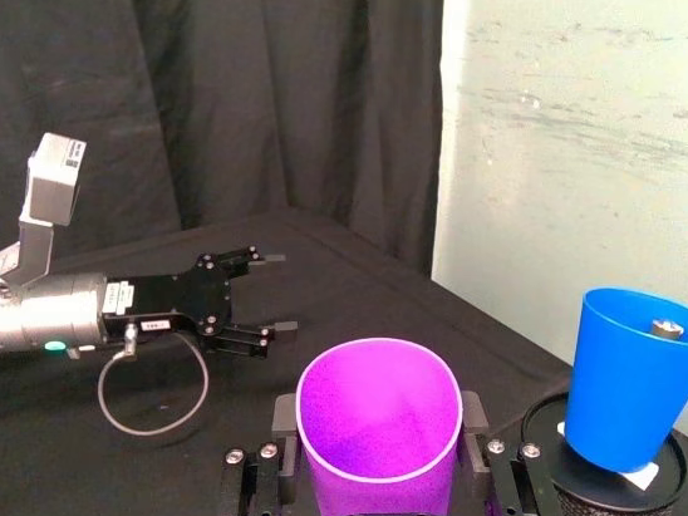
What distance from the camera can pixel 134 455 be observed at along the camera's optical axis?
1.331ft

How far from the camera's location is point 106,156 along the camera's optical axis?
2.418 ft

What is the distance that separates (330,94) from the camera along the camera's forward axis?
2.799 feet

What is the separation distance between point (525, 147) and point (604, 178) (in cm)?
14.6

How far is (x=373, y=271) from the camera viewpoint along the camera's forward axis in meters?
0.684

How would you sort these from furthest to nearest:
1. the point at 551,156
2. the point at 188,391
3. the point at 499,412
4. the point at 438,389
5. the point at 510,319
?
the point at 510,319 > the point at 551,156 > the point at 188,391 > the point at 499,412 > the point at 438,389

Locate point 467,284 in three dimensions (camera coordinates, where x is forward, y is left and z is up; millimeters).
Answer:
(1038, -259, -55)

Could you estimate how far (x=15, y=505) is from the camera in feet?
1.203

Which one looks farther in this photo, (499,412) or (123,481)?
(499,412)

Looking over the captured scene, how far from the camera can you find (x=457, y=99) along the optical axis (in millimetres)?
919

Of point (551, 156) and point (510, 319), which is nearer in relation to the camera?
point (551, 156)

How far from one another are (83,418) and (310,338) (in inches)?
9.11

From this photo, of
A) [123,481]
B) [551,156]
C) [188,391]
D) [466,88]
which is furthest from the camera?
[466,88]

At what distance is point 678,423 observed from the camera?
719mm

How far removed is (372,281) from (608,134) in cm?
39.4

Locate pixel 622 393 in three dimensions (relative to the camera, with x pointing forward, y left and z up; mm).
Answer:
(237, -133, -65)

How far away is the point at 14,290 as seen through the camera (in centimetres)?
35.4

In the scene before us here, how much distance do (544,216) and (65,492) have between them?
0.750 meters

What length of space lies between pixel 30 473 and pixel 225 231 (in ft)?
1.606

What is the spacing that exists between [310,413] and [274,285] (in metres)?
0.500

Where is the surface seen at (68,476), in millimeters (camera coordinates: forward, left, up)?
(388, 218, -173)

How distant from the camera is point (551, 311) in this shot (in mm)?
867

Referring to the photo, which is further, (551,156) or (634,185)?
(551,156)
